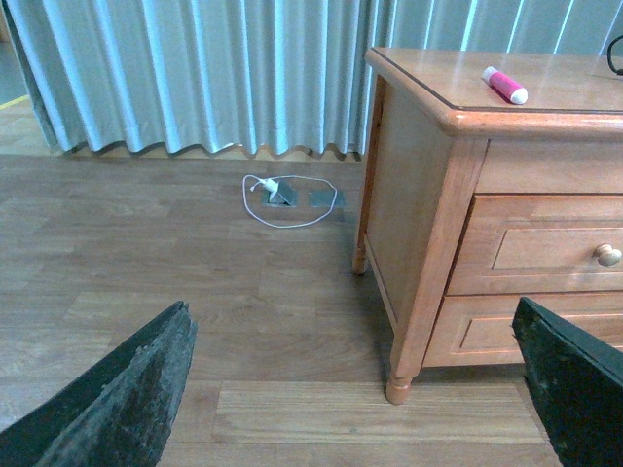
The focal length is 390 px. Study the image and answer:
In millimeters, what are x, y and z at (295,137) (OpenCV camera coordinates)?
(-66, -428, 1640)

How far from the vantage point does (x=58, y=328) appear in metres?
0.821

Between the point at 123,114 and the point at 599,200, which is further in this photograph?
the point at 123,114

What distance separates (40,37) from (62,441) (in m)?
1.740

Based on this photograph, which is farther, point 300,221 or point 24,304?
point 300,221

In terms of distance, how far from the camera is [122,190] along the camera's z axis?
4.487ft

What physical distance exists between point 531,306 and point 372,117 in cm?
69.3

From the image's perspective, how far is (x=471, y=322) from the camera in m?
0.558

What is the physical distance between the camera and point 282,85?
147.8 cm

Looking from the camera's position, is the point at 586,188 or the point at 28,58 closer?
the point at 586,188

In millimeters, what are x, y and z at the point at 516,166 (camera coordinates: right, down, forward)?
(221, -78, 416)

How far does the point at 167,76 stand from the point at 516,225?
4.592 ft

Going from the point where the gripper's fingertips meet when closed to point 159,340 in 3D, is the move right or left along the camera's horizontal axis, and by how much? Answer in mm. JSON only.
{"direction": "left", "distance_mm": 41}

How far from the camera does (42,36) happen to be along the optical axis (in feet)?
4.413

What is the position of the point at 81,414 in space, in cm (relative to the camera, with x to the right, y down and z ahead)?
(-3.8, 2.9, 6.3)

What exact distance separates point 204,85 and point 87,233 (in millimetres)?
700

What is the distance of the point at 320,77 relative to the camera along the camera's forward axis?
4.798ft

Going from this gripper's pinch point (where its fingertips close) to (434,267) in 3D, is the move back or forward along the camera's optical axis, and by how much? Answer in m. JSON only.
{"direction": "forward", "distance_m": 0.389}

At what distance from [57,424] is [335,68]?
157.5 cm

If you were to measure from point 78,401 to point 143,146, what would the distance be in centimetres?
174.1

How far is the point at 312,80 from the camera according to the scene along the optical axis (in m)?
1.488

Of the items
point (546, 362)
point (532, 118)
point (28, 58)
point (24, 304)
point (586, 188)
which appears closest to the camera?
point (546, 362)

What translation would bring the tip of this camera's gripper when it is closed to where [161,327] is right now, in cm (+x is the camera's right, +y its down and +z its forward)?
(-4.2, -0.2, -1.6)

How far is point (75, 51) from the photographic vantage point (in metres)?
1.371

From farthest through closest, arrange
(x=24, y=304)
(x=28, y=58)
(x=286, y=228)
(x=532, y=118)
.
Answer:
1. (x=28, y=58)
2. (x=286, y=228)
3. (x=24, y=304)
4. (x=532, y=118)

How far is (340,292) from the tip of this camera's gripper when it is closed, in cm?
85.7

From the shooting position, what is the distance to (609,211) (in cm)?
45.9
